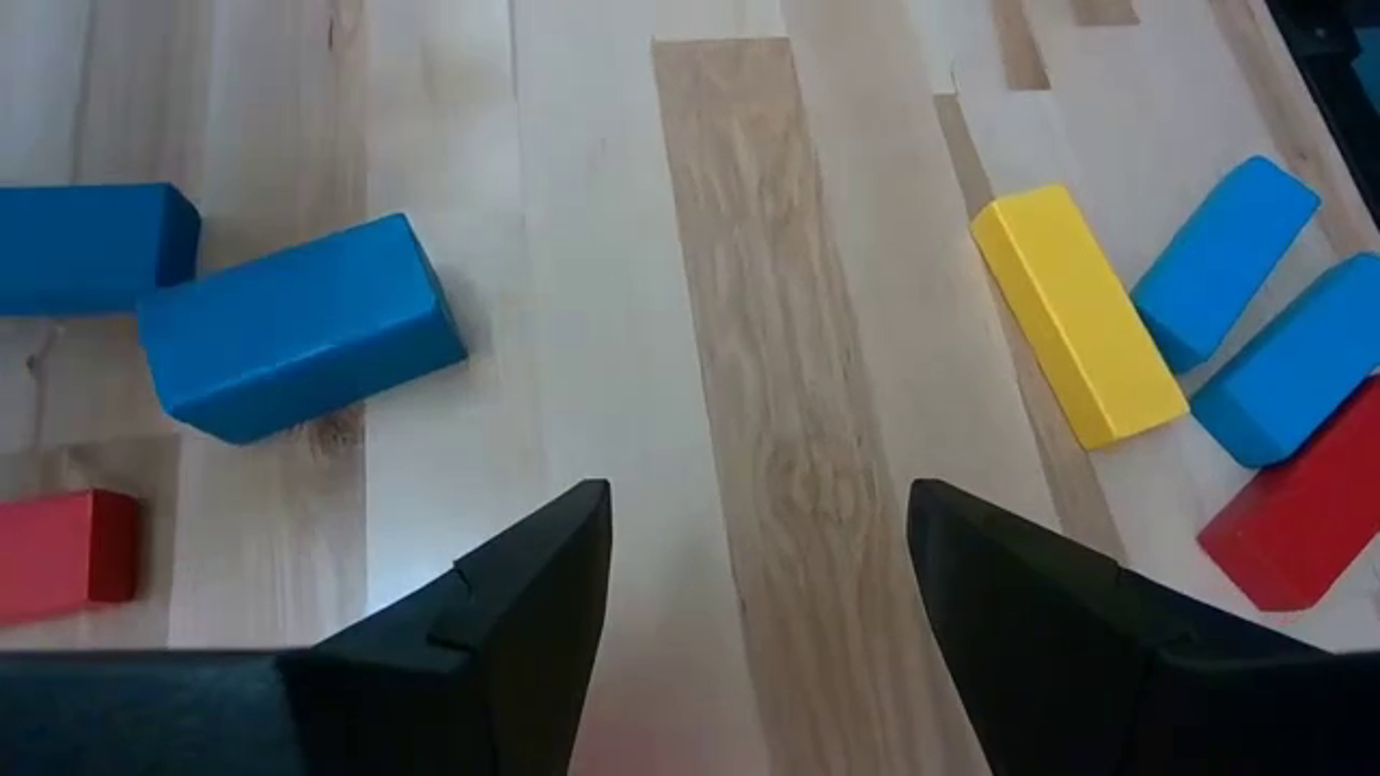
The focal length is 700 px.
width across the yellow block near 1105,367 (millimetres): 29
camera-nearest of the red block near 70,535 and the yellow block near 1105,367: red block
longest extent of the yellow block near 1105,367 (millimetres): 73
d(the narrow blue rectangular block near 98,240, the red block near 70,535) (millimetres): 72
